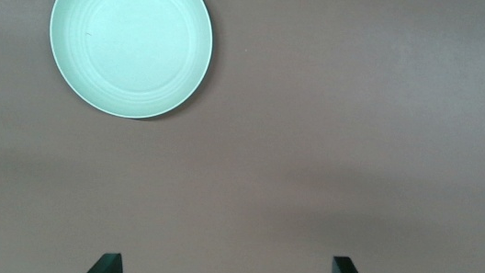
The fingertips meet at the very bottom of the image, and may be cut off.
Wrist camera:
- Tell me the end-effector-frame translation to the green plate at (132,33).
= left by 16.5 centimetres, then up by 16.5 centimetres, then forward by 38.3 centimetres
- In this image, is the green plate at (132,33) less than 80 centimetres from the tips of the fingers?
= yes
